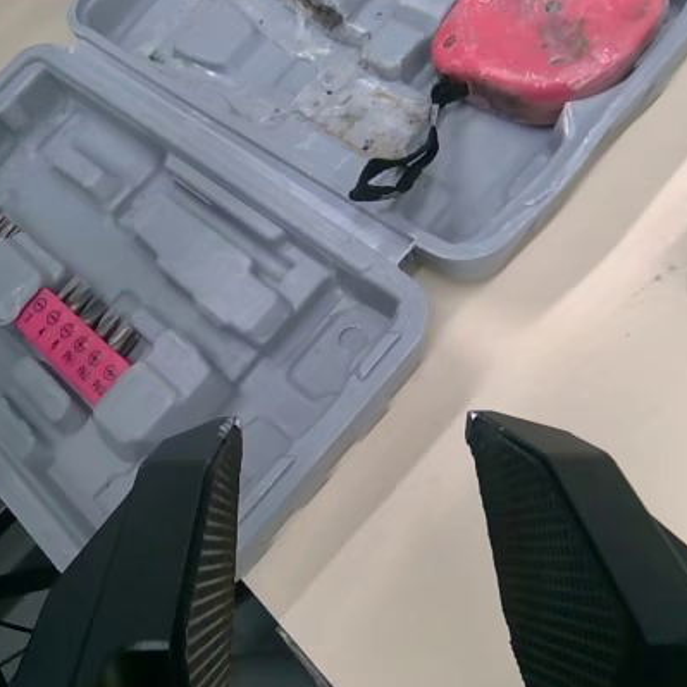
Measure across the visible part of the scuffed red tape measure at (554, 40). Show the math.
Physical size ≈ 6.1 cm
Edge pixels: (434, 40), (651, 40)
Apparent size = 651 - 434 = 217 px
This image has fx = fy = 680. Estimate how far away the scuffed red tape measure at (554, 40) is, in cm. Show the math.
Distance from the camera = focal length * physical size / apparent size = 680 * 6.1 / 217 = 19.1 cm
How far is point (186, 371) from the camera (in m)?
0.192
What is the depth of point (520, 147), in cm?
19.8
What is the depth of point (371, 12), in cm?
23.0
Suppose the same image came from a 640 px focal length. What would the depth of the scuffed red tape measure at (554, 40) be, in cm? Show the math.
Distance from the camera = focal length * physical size / apparent size = 640 * 6.1 / 217 = 18.0 cm
